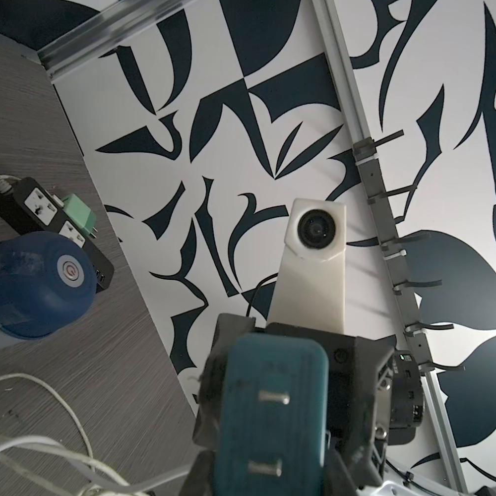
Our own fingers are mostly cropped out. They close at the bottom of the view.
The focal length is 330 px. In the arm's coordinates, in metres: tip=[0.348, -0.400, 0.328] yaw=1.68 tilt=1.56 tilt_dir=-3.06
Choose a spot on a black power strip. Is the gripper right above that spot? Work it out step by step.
Black power strip: at (25, 208)
Where the gripper would land: left of the image
Gap right in the image ~ -0.087 m (measured in the arm's xy plane; from this camera angle, the point appears right of the landing spot)
Gap up in the image ~ 0.316 m
Image right, in the arm's axes = (cos(yaw), sin(yaw)) = (cos(1.68), sin(1.68)) = (-0.109, 0.994)
Image up, in the arm's axes = (-sin(yaw), cos(yaw)) = (-0.994, -0.109)
Move = gap right * image right + gap up * image up = -0.087 * (-0.109, 0.994) + 0.316 * (-0.994, -0.109) = (-0.305, -0.121) m
New position = tip + move = (0.348, -0.400) + (-0.305, -0.121) = (0.043, -0.521) m
Distance to move = sqrt((-0.305)**2 + (-0.121)**2) = 0.328 m
Lined up (within 0.02 m)? 0.328 >= 0.02, so no
